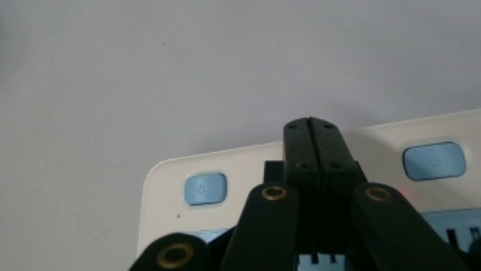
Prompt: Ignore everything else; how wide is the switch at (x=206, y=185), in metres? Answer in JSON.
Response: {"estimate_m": 0.011}

